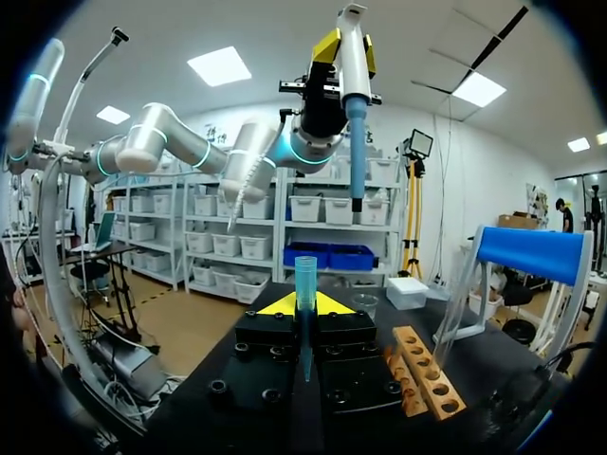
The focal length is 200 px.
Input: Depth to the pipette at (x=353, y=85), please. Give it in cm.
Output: approx. 12.8 centimetres
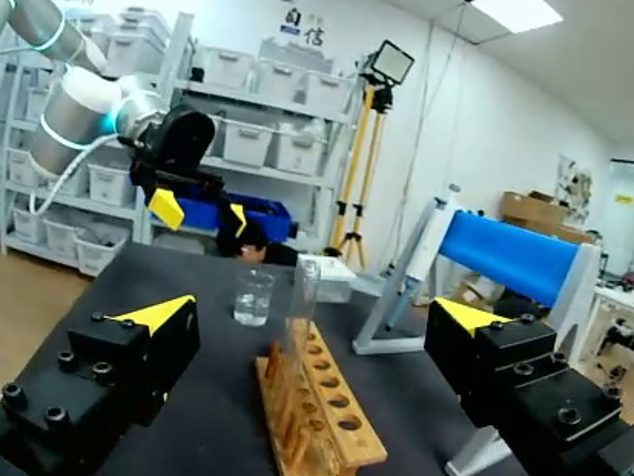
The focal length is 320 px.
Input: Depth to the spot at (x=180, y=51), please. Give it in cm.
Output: approx. 155.2 centimetres
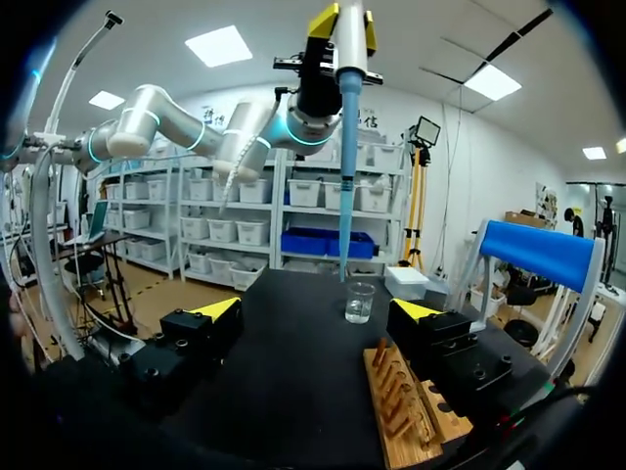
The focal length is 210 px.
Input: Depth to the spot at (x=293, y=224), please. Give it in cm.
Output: approx. 243.8 centimetres
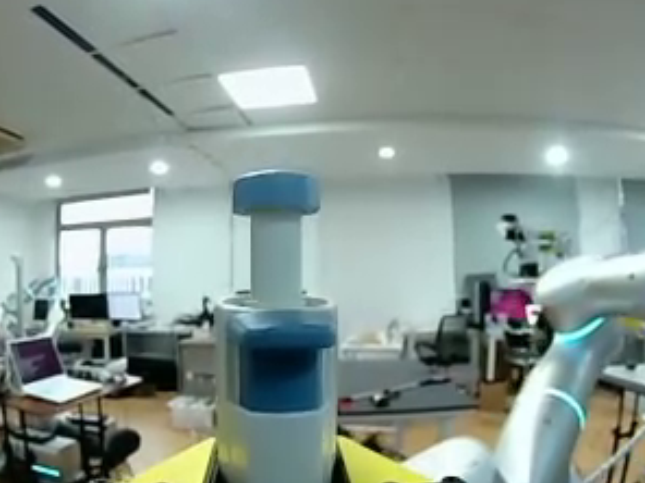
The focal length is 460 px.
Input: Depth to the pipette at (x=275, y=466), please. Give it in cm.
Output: approx. 7.6 centimetres
